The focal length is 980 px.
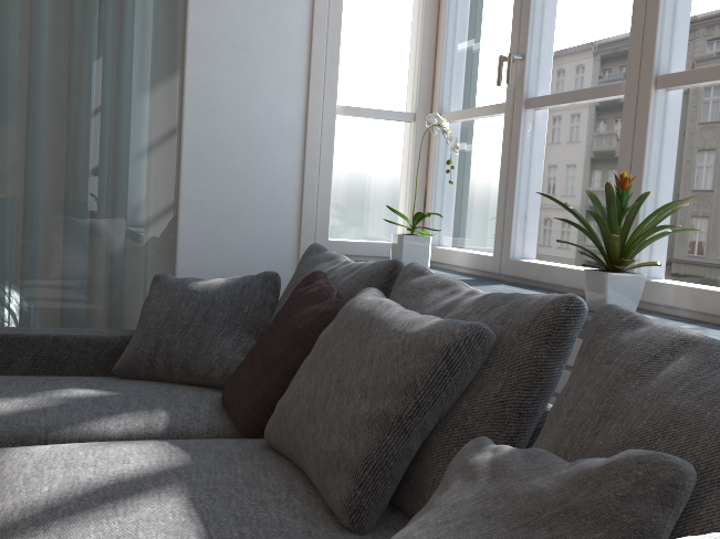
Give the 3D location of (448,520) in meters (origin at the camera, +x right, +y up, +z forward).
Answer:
(0.12, -0.33, 1.28)

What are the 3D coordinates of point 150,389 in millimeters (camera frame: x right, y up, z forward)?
(-609, -351, 2854)

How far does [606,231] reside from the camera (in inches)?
85.7

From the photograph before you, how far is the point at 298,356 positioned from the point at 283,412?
0.26 meters

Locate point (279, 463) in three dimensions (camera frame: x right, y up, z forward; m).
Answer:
(-0.18, -0.43, 2.14)

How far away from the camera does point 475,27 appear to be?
3568 cm

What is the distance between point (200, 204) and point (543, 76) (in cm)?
3303

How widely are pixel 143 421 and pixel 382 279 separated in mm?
710

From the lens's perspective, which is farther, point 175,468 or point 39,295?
point 39,295

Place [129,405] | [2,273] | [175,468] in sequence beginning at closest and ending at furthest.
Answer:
[175,468]
[129,405]
[2,273]

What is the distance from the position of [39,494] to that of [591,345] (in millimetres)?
1078

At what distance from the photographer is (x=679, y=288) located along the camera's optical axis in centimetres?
228

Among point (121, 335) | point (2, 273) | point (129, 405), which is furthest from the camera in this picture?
point (2, 273)

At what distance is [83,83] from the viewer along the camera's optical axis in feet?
11.1

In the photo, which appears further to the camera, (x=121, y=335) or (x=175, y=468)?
(x=121, y=335)

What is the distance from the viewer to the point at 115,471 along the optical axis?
2012 millimetres

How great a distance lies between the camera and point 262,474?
2.03 metres

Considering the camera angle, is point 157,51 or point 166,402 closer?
point 166,402

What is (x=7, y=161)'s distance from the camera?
10.9ft

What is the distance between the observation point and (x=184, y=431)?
2.47 m

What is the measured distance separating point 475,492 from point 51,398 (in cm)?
166

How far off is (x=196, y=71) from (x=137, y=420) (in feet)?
4.85

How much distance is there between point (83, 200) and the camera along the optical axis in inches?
135
